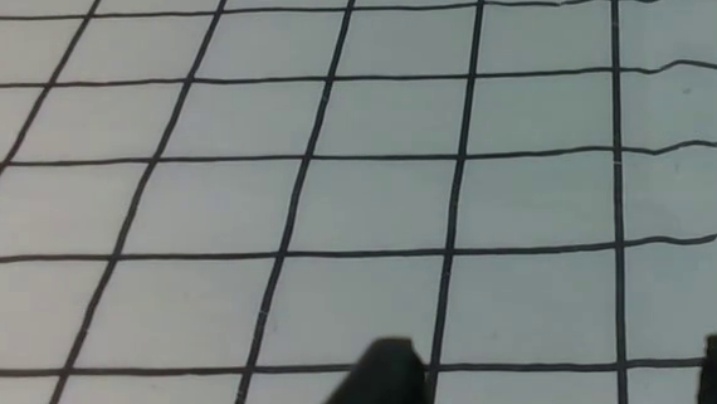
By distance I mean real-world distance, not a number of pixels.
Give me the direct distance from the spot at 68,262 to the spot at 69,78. Best guess: 9 cm.
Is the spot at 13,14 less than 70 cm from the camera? yes
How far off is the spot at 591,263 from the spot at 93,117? ~18 cm
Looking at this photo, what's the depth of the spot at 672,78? Its depth is about 36 cm.
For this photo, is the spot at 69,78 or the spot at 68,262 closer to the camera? the spot at 68,262
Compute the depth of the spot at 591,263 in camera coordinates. About 31 cm.
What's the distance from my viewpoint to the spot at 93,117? Depth: 39 cm.
